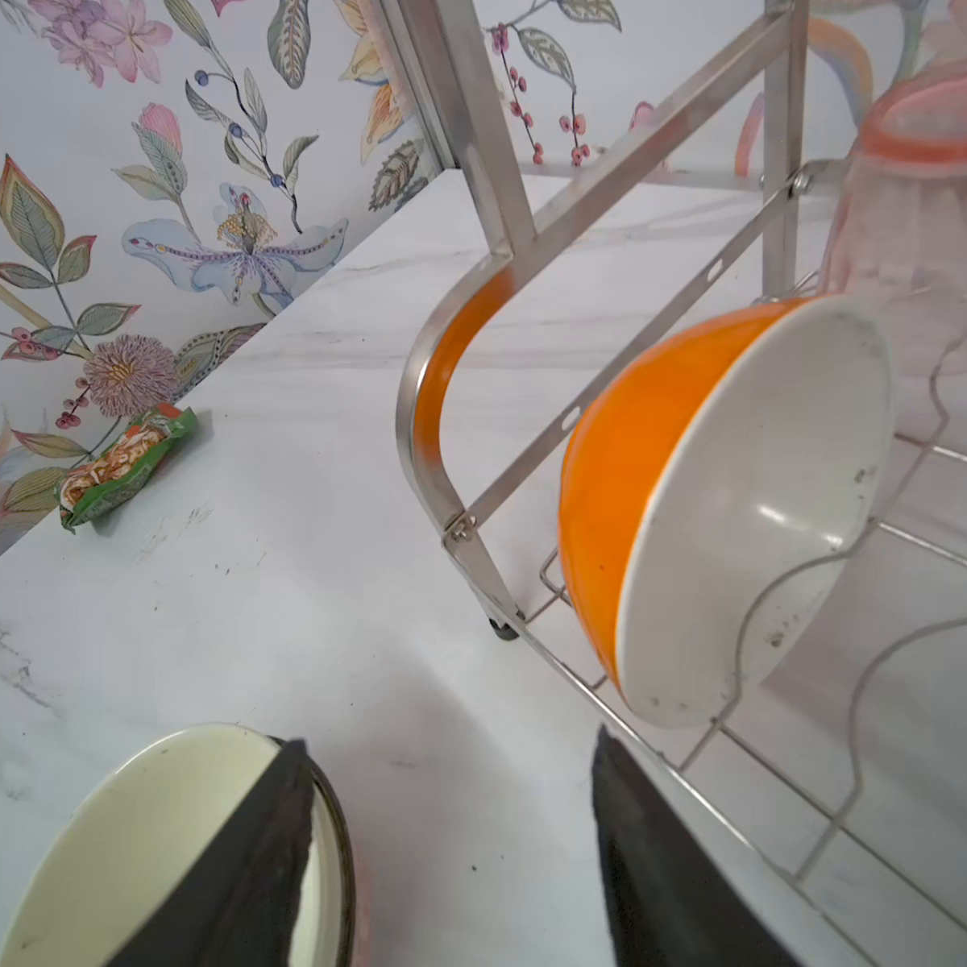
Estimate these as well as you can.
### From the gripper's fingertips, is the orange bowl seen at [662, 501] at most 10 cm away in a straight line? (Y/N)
Y

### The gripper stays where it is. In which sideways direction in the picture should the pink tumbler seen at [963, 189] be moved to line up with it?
left

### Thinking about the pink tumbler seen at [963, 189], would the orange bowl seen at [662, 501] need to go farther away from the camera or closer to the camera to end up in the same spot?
farther

